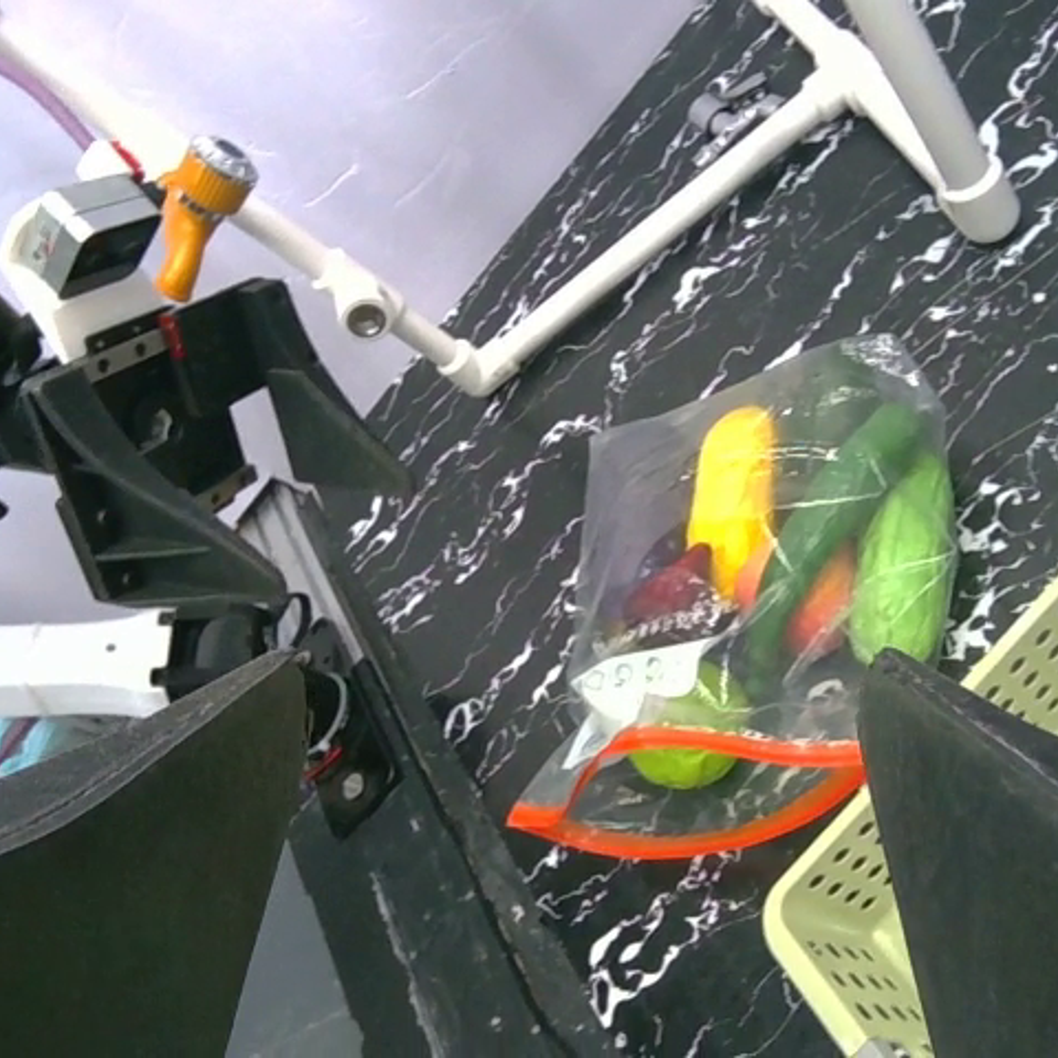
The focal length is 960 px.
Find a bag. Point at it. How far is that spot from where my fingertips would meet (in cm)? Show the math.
Where the fingertips would meet: at (582, 661), depth ≈ 14.9 cm
Bag: at (765, 538), depth ≈ 48.7 cm
Ahead = object depth - fingertip depth = 48.7 - 14.9 = 33.8 cm
Right of the fingertips ≈ 8.9 cm
Down from the fingertips ≈ -1.9 cm
Total distance = √(ahead² + right² + down²) = √(33.8² + 8.9² + (-1.9)²) = 35.0 cm
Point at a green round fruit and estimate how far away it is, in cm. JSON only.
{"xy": [679, 770], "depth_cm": 47.8}
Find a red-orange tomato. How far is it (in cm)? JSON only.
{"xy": [816, 622], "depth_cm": 44.5}
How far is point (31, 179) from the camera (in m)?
0.736
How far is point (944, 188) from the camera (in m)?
0.536
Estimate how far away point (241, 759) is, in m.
0.119
